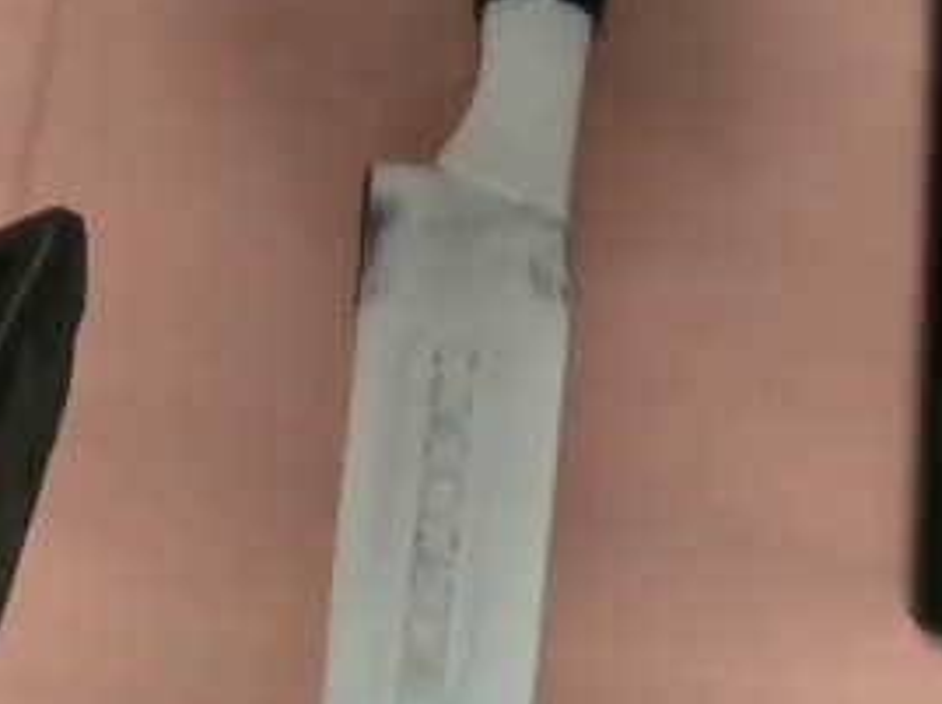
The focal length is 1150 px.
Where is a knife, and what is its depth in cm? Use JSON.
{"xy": [439, 243], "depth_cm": 21.7}
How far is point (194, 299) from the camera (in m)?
0.232
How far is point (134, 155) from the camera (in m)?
0.240
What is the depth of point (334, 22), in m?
0.244
